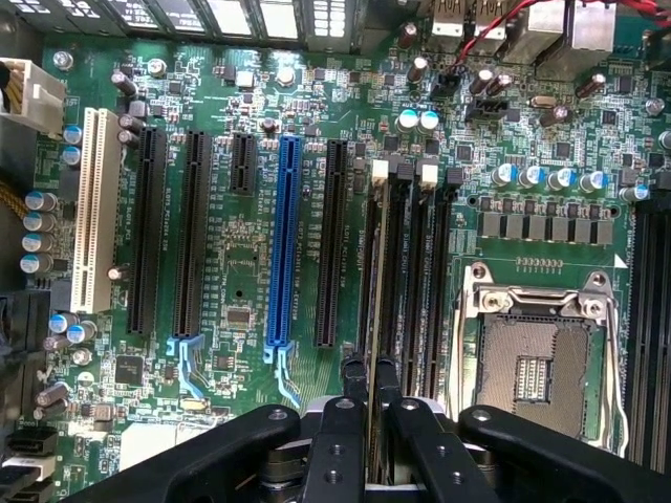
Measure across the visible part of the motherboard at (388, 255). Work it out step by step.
Real size ≈ 27.2 cm
Edge pixels: (23, 268), (632, 248)
Size in pixels = √((632 − 23)² + (268 − 248)²) = 609 px
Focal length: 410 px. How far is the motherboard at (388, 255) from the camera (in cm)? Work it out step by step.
Depth = focal length × real size / size in pixels = 410 × 27.2 / 609 = 18.3 cm
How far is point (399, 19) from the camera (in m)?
0.183
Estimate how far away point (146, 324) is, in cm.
17.7
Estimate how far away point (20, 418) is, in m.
0.182
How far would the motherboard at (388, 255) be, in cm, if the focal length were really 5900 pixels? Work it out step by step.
Depth = focal length × real size / size in pixels = 5900 × 27.2 / 609 = 263.5 cm
